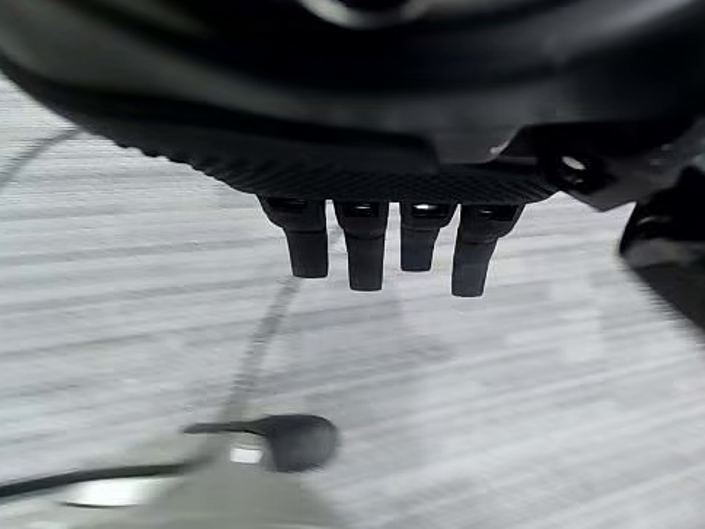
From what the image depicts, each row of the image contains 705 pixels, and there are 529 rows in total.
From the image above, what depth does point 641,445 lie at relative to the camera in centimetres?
66.9

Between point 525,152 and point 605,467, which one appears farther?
point 605,467

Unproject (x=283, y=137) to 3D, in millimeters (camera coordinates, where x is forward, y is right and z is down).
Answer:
(67, -10, -19)

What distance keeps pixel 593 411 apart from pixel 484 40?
74.9 centimetres

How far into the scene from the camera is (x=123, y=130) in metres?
0.07

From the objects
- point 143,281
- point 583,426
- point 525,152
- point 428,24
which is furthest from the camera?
point 583,426

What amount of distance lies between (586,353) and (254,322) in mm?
498

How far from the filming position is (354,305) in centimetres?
59.0

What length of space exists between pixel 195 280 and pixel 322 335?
16.8 cm

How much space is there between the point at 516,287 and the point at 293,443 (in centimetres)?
37.2

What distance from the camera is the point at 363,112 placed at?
61mm

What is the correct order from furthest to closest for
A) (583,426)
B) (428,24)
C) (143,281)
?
(583,426)
(143,281)
(428,24)

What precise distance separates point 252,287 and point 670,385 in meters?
0.70

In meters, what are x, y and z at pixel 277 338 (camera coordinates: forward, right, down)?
(0.576, -0.093, 0.095)

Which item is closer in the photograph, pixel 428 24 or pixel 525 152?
pixel 428 24

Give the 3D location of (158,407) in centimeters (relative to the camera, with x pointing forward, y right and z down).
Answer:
(54.5, -22.3, 16.7)

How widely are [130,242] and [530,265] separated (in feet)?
1.74

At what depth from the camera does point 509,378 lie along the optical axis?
0.62 metres

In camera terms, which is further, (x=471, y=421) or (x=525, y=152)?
(x=471, y=421)

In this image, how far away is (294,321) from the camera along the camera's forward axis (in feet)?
1.90

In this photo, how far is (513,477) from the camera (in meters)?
0.62

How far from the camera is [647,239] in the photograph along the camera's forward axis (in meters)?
0.11

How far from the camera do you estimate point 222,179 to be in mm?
89
